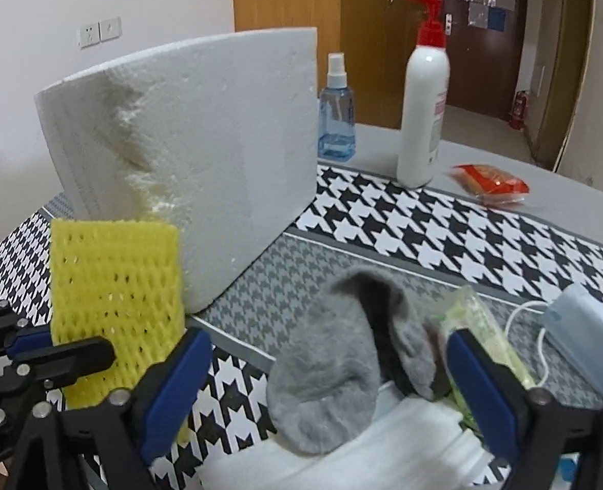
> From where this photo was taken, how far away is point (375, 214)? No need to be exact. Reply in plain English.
I'd estimate 279 mm.
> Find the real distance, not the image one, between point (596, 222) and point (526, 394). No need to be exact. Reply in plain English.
Around 356 mm, point to point.
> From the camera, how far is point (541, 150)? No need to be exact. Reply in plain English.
It's roughly 2000 mm from the lens.
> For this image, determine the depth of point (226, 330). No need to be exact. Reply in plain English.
Point (226, 330) sits about 193 mm away.
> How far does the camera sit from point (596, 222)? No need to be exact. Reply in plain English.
About 253 mm from the camera.
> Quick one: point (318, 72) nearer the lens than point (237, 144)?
no
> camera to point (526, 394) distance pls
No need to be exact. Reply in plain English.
The depth is 61 mm.
